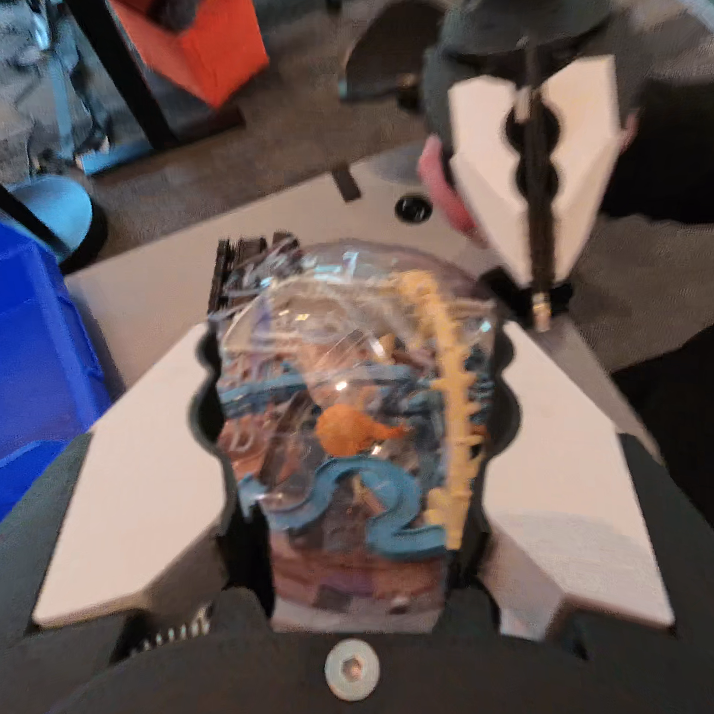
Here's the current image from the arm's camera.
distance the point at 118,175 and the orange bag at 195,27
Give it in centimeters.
About 52.0 centimetres
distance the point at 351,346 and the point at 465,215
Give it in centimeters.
About 9.6 centimetres
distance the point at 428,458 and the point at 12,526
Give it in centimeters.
About 13.7 centimetres
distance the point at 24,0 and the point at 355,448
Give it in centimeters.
About 270.9 centimetres
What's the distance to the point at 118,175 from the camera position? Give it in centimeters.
About 150.2 centimetres
